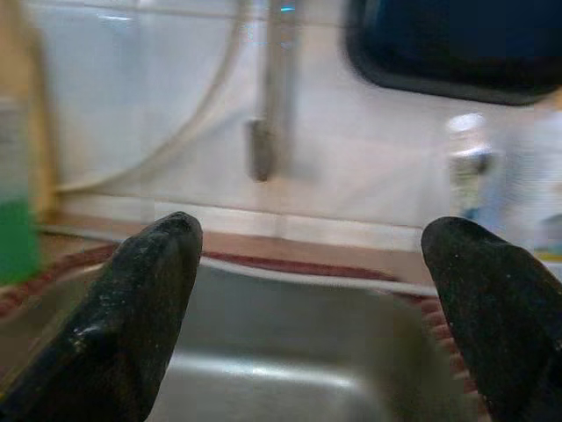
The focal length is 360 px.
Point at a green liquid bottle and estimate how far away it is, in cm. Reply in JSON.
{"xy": [18, 252], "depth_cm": 33.6}
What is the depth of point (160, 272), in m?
0.070
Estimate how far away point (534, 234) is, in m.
0.392
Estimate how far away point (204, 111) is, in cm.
44.9
